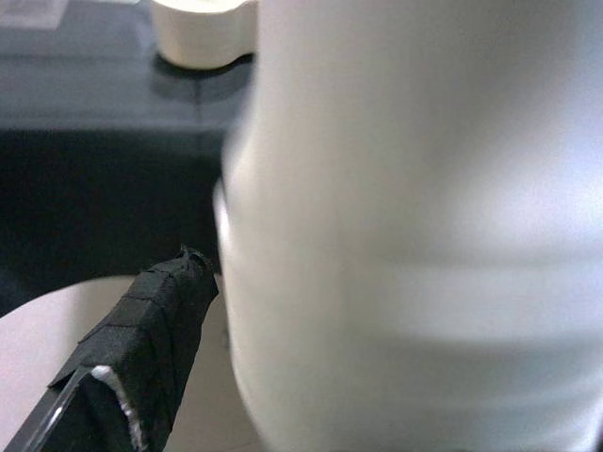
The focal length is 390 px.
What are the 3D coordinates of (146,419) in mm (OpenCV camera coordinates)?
(-29, 36, 69)

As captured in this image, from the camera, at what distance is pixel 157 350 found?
0.250ft

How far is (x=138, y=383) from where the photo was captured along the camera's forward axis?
0.069 meters

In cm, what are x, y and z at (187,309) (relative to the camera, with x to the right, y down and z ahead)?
(-2.6, 1.8, 8.3)

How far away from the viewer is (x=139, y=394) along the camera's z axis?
6.9cm

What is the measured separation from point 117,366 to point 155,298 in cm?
1.3

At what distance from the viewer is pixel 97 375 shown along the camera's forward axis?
0.063 metres

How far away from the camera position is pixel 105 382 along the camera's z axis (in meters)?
0.064

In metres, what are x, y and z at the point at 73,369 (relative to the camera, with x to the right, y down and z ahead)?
(-0.036, 0.022, 0.058)

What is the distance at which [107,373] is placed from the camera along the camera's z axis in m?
0.065

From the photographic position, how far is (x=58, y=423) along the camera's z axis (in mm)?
55

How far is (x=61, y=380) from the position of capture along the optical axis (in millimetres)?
58

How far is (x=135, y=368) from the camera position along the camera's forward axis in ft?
0.227
